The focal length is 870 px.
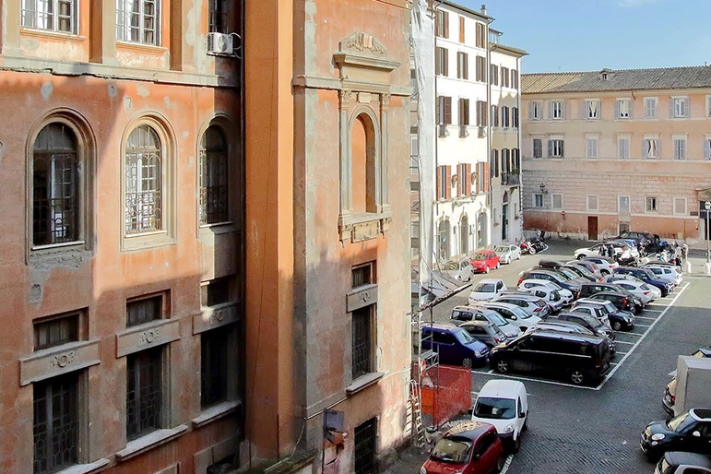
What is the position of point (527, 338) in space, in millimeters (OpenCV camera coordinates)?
(5571, 3243, 28305)

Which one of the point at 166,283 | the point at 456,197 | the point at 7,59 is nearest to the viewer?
the point at 7,59

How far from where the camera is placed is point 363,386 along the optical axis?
65.4 feet

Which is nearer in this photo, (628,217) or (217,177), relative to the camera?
(217,177)

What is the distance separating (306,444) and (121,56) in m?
8.43

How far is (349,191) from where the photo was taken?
63.4ft

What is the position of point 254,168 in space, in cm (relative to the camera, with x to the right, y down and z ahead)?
(-202, -142, 1779)

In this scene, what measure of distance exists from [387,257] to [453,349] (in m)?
9.34

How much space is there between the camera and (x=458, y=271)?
45639 millimetres

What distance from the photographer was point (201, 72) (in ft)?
55.5

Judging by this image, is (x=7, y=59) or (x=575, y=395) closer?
(x=7, y=59)

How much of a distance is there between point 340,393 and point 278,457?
6.34 feet

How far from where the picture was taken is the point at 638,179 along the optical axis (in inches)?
2223

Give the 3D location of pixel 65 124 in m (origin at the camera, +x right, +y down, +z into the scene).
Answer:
(-4.75, -1.89, 14.57)

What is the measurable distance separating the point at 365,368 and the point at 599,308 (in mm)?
17036

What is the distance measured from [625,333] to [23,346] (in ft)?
83.7

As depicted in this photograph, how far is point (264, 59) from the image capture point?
1742 cm

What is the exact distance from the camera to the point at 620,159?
57205 mm

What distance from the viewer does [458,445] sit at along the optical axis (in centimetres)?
2011

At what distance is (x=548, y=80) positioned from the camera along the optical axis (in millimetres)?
63676

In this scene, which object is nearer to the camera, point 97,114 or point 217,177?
point 97,114

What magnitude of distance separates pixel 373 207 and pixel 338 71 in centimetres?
338

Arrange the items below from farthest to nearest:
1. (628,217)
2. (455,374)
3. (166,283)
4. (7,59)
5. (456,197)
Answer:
(628,217)
(456,197)
(455,374)
(166,283)
(7,59)
